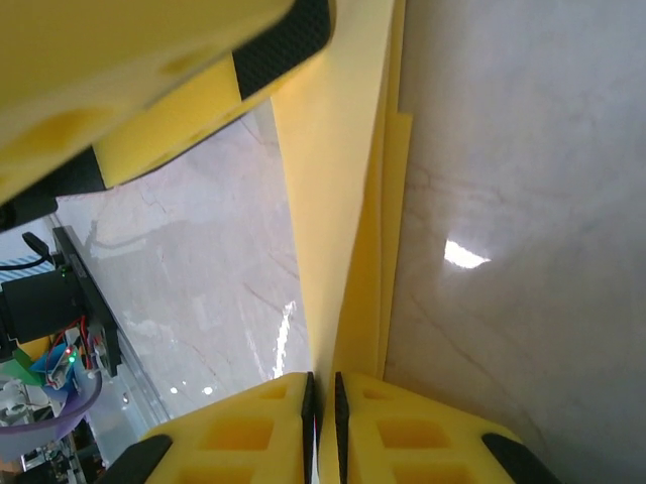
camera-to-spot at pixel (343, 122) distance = 0.087 metres
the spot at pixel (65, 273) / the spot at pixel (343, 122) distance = 0.400 metres
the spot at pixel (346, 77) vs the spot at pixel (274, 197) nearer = The spot at pixel (346, 77)
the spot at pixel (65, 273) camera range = 0.389 metres
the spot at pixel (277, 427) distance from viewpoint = 0.065 metres
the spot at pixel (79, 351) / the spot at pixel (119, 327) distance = 0.147 metres
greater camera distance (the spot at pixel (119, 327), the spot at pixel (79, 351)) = The spot at pixel (79, 351)
